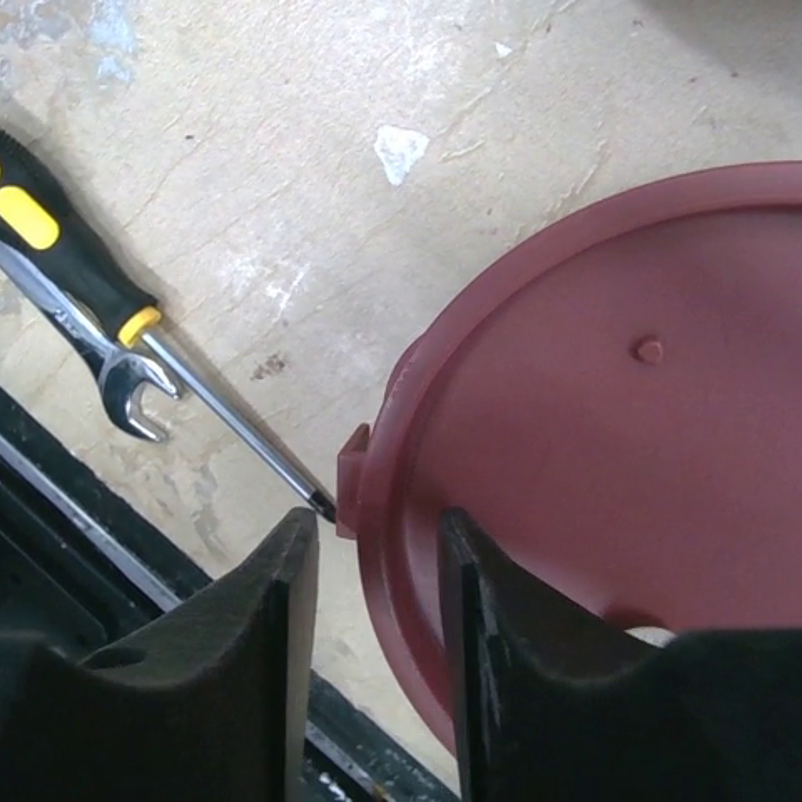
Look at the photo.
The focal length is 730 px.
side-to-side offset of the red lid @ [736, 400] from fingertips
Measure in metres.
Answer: right: 0.065
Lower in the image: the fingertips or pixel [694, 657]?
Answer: pixel [694, 657]
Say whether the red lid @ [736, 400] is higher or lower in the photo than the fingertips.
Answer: higher
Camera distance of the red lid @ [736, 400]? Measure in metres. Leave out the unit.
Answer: 0.131
